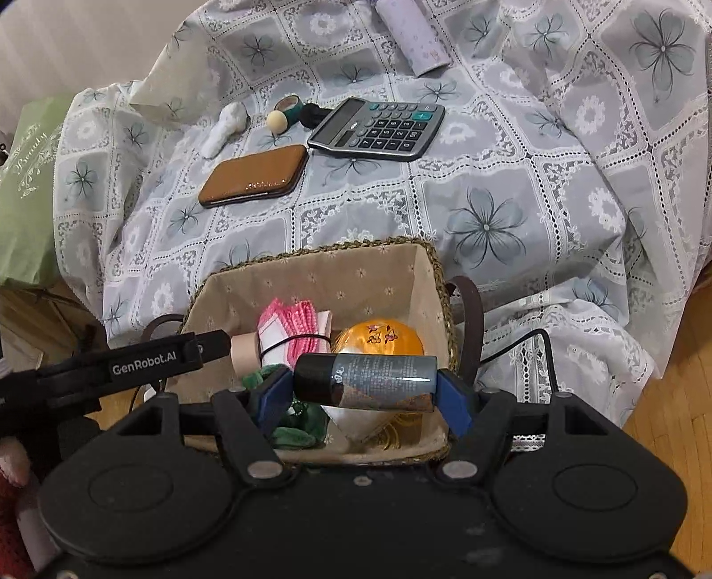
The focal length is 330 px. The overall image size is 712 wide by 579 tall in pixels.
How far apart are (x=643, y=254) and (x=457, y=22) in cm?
43.6

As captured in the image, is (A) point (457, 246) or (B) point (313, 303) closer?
(A) point (457, 246)

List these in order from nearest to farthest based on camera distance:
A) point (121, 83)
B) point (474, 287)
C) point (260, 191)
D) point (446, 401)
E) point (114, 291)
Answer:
point (446, 401), point (474, 287), point (260, 191), point (114, 291), point (121, 83)

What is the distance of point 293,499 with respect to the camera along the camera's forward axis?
0.160 ft

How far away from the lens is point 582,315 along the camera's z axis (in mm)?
240

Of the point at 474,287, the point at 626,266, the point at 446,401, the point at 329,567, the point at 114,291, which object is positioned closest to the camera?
the point at 329,567

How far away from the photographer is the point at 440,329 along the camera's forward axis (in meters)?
0.233

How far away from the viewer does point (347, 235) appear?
0.300m

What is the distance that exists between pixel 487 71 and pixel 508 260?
0.320 meters

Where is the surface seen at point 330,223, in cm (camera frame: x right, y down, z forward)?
(-3.3, -6.6, 30.8)

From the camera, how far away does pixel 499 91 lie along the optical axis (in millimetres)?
354

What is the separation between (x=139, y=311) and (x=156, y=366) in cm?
29.8

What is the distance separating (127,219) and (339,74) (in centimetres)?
45.0

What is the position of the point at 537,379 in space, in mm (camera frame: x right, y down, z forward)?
(128, 64, 219)

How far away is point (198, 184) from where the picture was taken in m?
0.460

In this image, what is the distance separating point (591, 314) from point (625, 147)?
15.6 centimetres

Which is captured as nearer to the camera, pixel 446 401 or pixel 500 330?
pixel 446 401

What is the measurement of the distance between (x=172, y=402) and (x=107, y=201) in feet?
1.861

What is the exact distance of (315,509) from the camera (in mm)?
47

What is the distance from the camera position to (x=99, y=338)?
1.293m

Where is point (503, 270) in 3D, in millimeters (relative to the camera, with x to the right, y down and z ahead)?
(118, -20, 269)

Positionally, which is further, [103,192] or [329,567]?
[103,192]

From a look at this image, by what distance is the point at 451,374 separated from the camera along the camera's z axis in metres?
0.124
